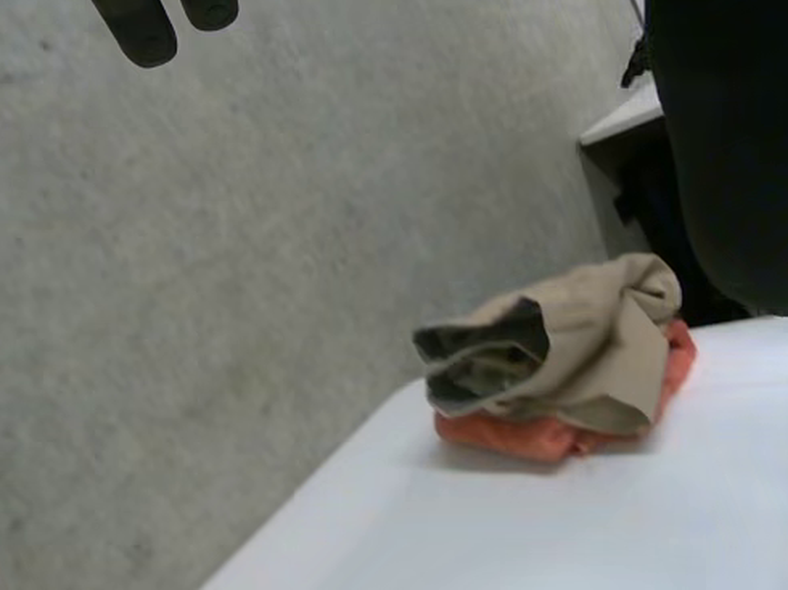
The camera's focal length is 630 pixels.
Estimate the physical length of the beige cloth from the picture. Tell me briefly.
The longest visible dimension of the beige cloth is 223 mm.

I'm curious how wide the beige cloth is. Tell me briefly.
The beige cloth is approximately 129 mm in width.

